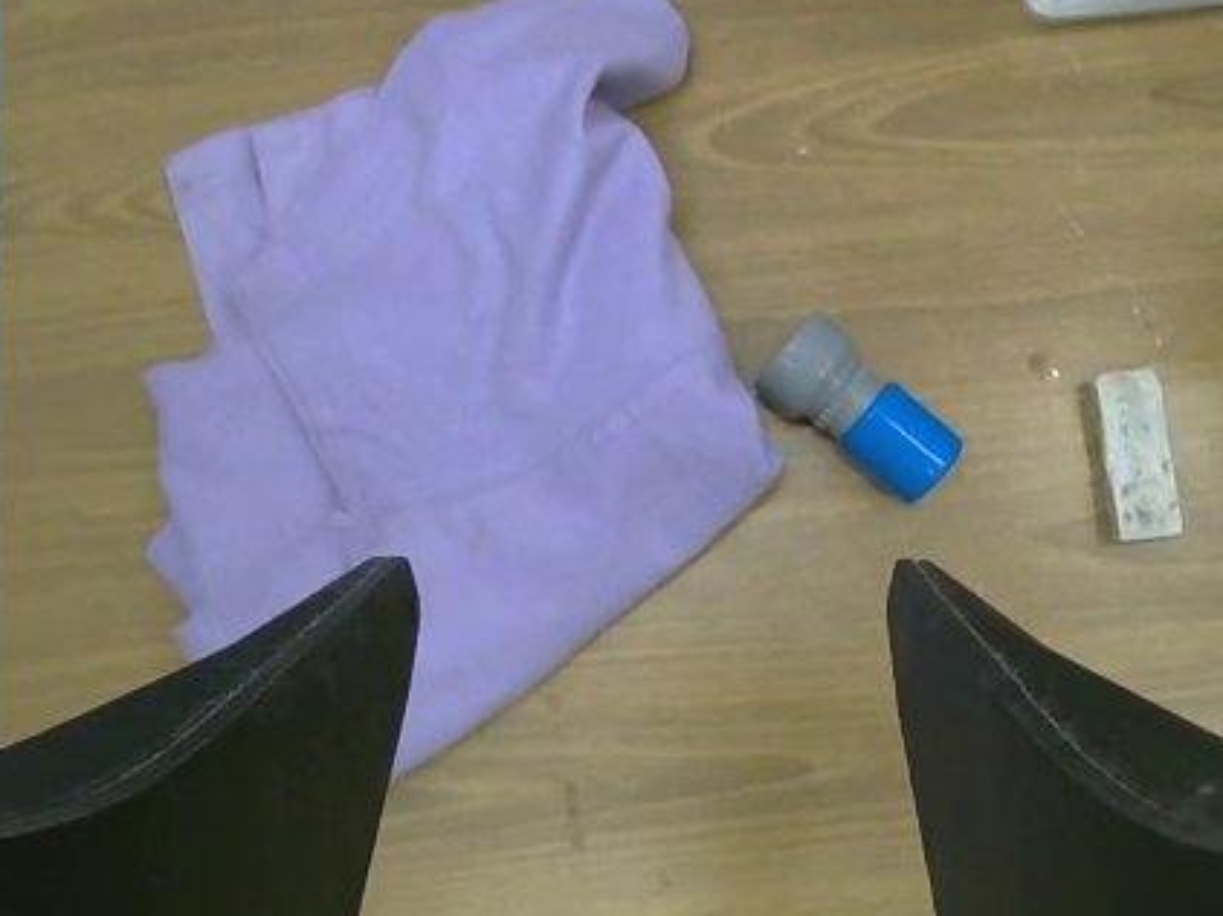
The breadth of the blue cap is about 3.0 cm.
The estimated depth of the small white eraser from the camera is 36.4 cm.
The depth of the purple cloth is 35.2 cm.
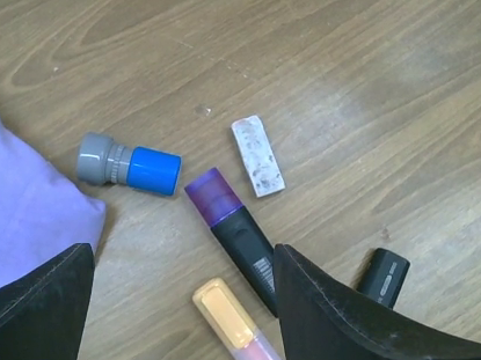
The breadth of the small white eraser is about 1.9 cm.
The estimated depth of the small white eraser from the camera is 30.6 cm.
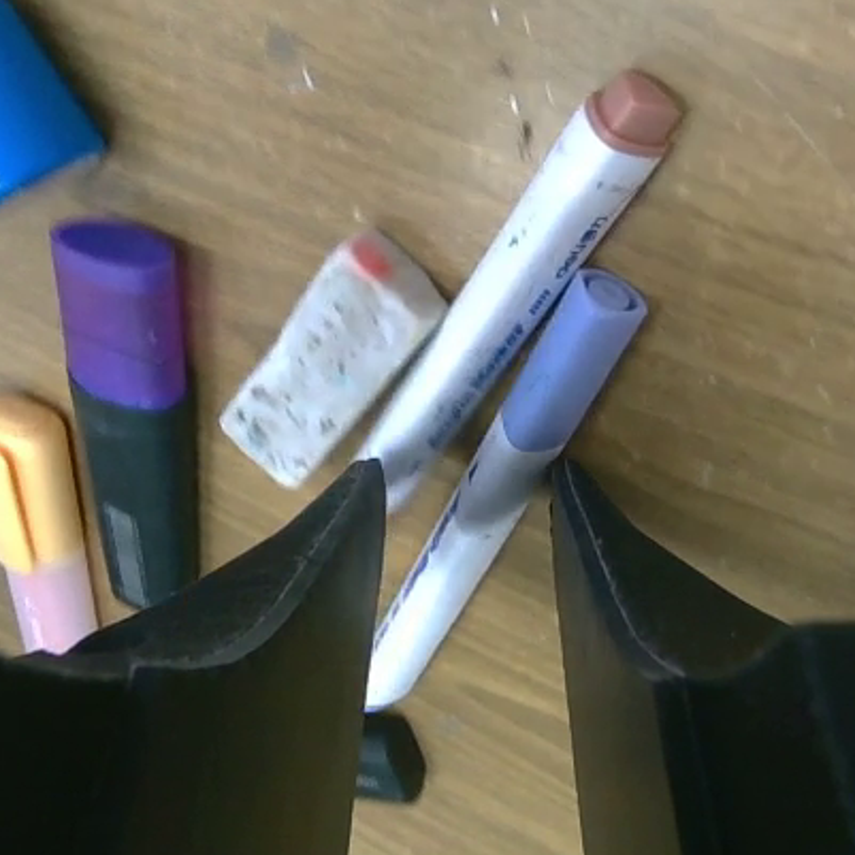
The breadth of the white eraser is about 2.0 cm.
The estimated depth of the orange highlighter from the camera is 19.7 cm.
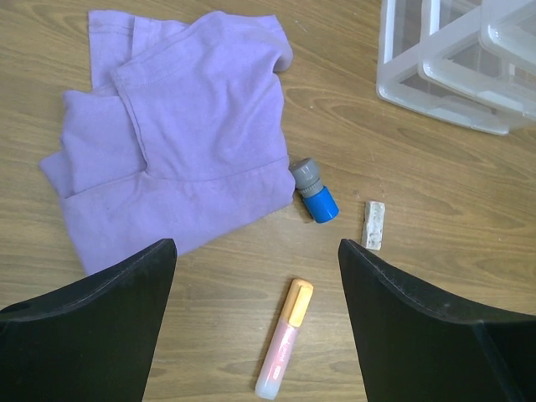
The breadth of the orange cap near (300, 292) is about 2.2 cm.
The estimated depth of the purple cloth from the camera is 27.1 cm.
